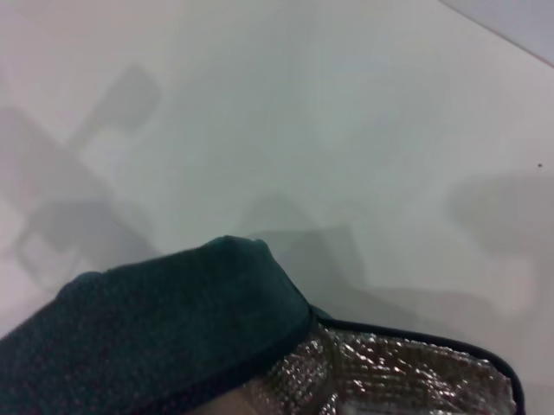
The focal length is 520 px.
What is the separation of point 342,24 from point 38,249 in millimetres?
296

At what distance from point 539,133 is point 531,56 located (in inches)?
2.49

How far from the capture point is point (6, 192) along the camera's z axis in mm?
426

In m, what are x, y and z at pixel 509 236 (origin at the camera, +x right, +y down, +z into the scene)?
(0.148, 0.018, 0.345)

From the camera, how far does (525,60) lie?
15.26 inches

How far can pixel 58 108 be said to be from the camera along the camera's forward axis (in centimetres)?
44.8

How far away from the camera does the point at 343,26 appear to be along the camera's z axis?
42.6 centimetres

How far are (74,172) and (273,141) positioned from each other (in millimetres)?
162

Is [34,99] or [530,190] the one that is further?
[34,99]

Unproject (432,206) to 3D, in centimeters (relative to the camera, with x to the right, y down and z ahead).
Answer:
(10.3, -0.2, 36.0)

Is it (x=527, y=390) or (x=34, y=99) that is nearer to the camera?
(x=527, y=390)

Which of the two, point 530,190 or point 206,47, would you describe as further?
point 206,47

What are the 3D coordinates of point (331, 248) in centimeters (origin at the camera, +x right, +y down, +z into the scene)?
(3.4, 2.7, 36.1)

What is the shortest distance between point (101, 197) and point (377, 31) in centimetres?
25.3

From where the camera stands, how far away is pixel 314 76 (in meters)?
0.414

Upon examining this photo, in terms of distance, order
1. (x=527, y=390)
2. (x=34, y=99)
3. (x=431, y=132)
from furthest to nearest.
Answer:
(x=34, y=99) > (x=431, y=132) > (x=527, y=390)

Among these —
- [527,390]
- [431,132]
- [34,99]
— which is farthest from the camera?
[34,99]

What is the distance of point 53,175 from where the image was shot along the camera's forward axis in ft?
1.392

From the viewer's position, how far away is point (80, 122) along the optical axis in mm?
439

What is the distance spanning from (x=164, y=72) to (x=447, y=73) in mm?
228

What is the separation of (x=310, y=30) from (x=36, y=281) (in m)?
0.289

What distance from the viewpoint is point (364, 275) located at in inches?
13.81

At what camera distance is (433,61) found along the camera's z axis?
400 millimetres
